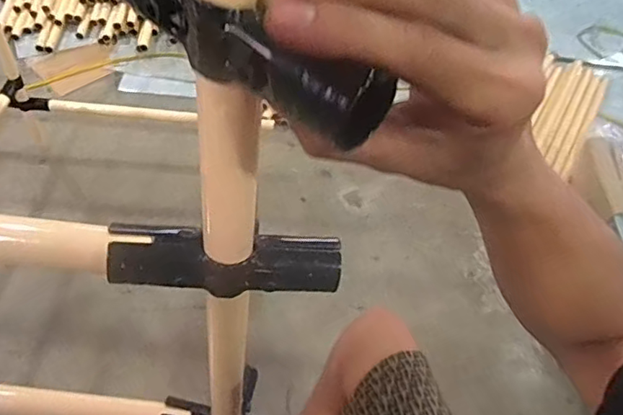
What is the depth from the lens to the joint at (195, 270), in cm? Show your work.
Opposite edges: (107, 255), (341, 273)
Physical size across the line of sight: about 13.4 cm
Size in pixels = sqrt((341 - 107)^2 + (273 - 255)^2) = 235 px
Focal length: about 570 px
Depth = focal length * physical size / size in pixels = 570 * 13.4 / 235 = 32.5 cm
